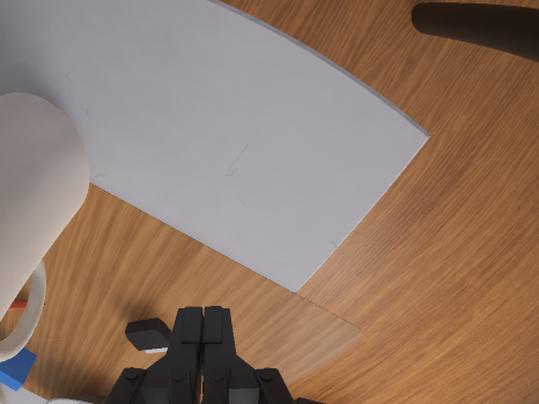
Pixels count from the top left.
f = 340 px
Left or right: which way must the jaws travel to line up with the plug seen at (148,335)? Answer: Left.
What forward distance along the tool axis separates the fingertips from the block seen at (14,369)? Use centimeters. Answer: Approx. 6.2cm.
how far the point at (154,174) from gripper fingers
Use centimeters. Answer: Approx. 7.5cm.
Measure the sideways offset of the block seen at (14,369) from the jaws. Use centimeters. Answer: 19.4cm to the left.
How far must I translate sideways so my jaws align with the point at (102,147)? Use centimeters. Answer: 5.1cm to the left.
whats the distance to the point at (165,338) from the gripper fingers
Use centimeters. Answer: Approx. 9.9cm.
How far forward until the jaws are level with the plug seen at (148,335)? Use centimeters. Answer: Approx. 5.6cm.
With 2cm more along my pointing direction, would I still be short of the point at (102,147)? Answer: Yes.
